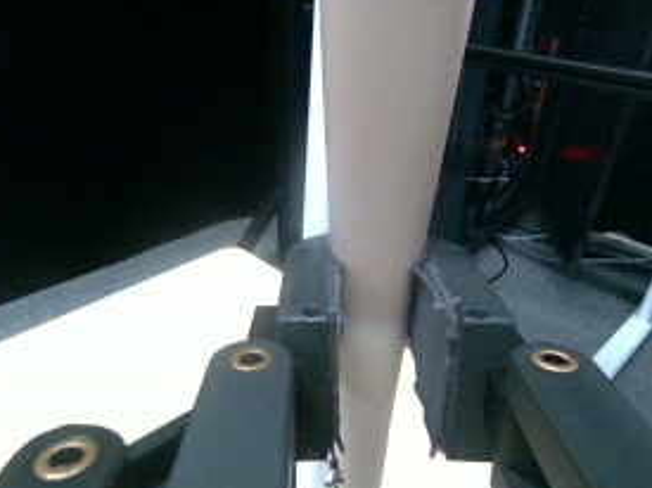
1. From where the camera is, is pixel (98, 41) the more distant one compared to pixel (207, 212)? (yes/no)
No.
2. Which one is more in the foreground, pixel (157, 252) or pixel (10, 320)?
Pixel (10, 320).
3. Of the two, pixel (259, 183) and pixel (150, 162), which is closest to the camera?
Pixel (150, 162).
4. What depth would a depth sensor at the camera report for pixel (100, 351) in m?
0.51 meters.
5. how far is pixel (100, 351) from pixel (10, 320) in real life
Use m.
1.14 meters.
